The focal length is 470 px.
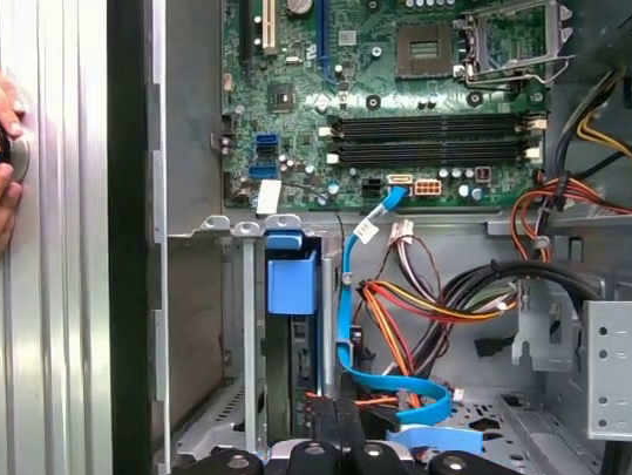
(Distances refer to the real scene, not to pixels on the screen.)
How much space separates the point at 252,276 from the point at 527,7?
0.272m

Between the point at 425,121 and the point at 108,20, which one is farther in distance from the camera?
the point at 425,121

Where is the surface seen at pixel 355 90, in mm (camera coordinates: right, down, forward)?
(31, -113, 358)

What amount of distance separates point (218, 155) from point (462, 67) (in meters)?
0.198

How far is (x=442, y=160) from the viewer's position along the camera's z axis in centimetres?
34.4

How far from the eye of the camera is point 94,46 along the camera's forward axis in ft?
1.323

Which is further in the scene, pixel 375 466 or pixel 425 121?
pixel 425 121

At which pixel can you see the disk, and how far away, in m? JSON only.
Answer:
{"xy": [290, 306], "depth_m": 0.223}

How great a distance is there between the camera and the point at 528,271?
0.961 feet

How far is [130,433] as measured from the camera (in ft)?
0.711

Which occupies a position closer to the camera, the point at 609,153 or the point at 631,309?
the point at 631,309

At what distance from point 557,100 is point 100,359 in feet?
1.421

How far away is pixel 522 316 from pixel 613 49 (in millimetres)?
174

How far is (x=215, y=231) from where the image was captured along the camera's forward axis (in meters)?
0.235

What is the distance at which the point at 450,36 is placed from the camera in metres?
0.348

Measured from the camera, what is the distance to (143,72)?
0.707ft

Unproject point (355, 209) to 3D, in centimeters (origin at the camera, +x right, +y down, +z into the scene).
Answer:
(3.1, -2.2, 36.4)

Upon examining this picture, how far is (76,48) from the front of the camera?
405mm
